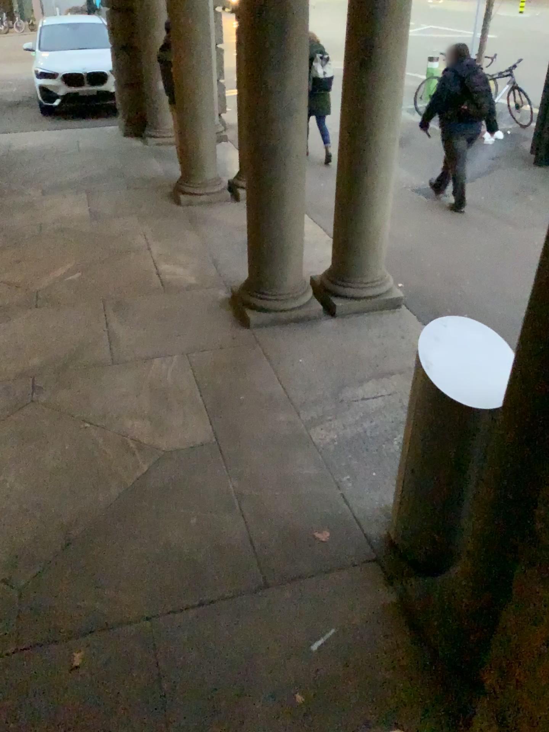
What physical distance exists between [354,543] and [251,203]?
2451 mm

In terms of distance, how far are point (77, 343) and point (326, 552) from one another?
2.42 meters

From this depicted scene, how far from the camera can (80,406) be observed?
3.61 meters

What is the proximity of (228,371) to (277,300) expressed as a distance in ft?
2.63

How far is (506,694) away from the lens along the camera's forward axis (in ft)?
4.22

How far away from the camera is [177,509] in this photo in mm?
2906

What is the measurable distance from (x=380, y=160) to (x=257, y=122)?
882mm

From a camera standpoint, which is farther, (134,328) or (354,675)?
(134,328)

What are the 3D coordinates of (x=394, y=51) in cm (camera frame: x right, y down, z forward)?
(77, -193, 382)

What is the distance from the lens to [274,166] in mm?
3959

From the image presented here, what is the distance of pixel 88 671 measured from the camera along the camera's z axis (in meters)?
2.21

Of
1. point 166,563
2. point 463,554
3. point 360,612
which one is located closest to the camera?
point 463,554

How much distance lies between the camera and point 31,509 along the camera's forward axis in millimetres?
2887

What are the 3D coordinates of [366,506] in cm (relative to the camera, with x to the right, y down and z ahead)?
(45, 72, 294)

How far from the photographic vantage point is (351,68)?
12.9 feet

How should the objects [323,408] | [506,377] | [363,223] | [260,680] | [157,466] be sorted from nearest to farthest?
[506,377], [260,680], [157,466], [323,408], [363,223]

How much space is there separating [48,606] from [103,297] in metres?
2.82

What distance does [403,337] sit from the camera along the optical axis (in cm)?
435

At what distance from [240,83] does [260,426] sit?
220 centimetres

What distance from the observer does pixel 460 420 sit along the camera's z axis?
2186 millimetres

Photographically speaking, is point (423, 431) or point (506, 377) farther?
point (423, 431)

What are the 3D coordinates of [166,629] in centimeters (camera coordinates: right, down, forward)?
(-42, 106, 236)

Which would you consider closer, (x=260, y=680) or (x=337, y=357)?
(x=260, y=680)
